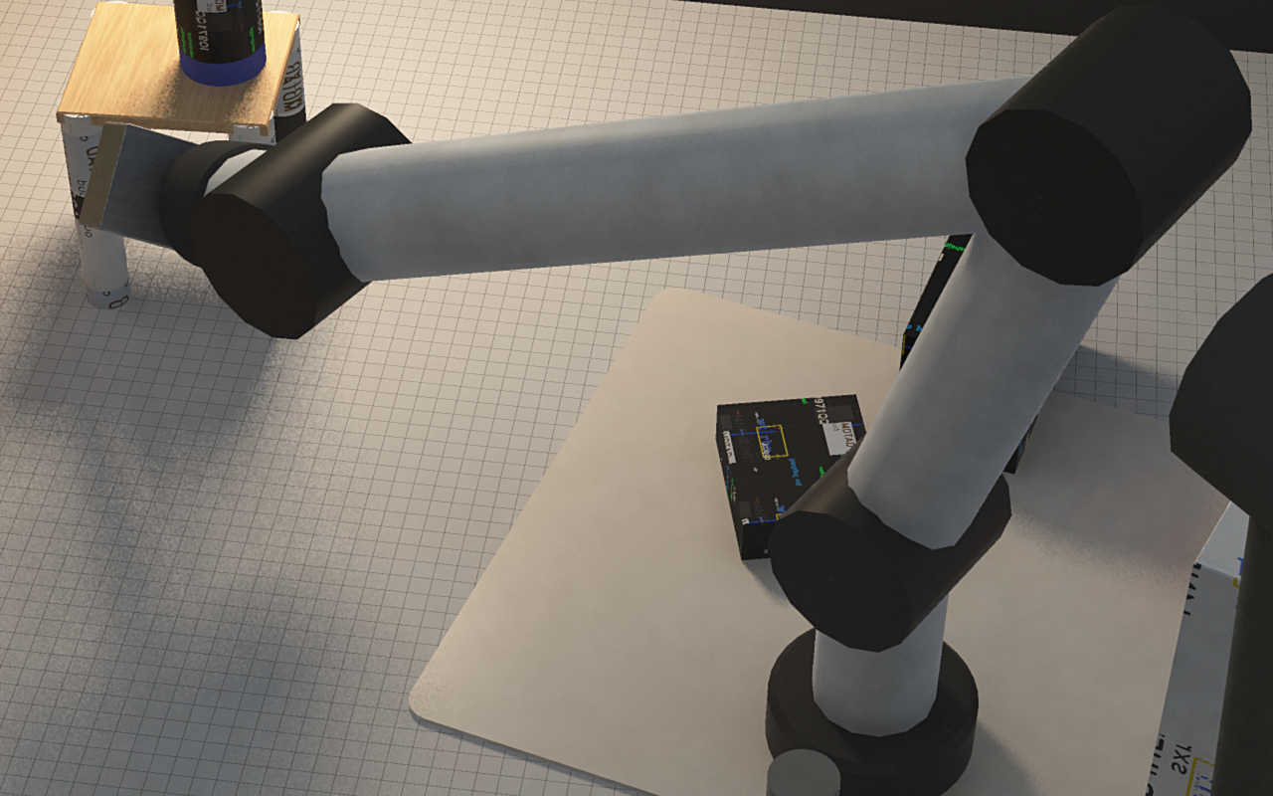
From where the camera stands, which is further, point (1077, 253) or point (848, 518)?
point (848, 518)

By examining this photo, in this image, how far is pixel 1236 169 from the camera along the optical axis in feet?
5.724

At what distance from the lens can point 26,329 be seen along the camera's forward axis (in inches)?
63.98

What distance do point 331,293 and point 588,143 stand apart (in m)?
0.149

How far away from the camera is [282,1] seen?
1.856m

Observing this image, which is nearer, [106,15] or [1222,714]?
[1222,714]

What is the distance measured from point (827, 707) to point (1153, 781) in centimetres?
15.7

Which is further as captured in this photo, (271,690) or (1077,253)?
(271,690)

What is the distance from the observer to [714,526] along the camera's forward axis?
151.7cm

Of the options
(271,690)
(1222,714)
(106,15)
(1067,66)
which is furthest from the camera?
(106,15)

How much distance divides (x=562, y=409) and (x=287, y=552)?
6.97 inches

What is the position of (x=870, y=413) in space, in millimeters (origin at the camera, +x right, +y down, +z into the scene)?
(127, 8, 1581)

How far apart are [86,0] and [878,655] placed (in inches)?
31.05

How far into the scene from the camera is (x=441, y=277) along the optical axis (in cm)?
166.3

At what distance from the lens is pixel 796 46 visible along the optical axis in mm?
1829

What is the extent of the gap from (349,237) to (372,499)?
0.928ft

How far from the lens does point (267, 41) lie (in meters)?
1.597

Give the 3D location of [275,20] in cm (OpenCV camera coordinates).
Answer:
(-19.9, -20.8, 161.1)

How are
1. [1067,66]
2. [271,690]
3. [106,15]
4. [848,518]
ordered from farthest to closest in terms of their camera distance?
[106,15]
[271,690]
[848,518]
[1067,66]

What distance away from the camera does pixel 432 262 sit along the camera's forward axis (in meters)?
1.266

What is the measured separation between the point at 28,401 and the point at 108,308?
83mm

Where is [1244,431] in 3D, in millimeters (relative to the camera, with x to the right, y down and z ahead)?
(180, 10, 863)

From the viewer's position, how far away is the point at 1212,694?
4.319ft
